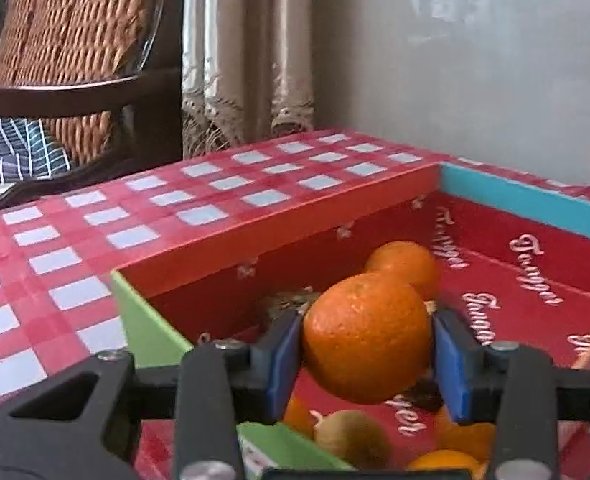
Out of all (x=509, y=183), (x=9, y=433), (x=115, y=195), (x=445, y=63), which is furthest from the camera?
(x=445, y=63)

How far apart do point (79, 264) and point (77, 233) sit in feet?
0.182

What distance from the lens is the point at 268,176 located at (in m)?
0.518

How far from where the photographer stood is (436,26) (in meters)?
0.597

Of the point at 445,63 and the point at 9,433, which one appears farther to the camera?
the point at 445,63

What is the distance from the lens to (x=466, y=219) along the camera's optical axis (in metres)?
0.348

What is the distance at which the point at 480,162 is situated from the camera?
555 mm

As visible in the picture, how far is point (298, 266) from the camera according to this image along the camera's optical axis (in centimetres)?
29.2

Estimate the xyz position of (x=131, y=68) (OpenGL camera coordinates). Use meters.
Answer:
(-0.287, 0.286, -0.858)

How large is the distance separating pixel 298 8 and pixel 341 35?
0.257 ft

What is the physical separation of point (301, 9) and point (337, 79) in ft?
0.387

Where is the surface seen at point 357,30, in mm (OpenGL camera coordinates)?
(82, 288, -695)

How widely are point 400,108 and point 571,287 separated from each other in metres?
0.429

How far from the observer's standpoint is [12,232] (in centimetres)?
39.8

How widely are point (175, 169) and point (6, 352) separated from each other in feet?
1.034

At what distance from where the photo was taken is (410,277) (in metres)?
0.269

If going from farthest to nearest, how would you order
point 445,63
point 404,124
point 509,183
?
point 404,124
point 445,63
point 509,183

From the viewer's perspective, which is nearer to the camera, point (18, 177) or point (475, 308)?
point (475, 308)

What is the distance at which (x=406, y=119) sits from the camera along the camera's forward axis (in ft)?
2.205

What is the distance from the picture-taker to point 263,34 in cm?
71.1

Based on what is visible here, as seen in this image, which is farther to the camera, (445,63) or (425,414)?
(445,63)

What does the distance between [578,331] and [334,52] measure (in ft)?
1.933

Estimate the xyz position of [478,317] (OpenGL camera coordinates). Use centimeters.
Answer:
(9.9, -4.4, -27.8)
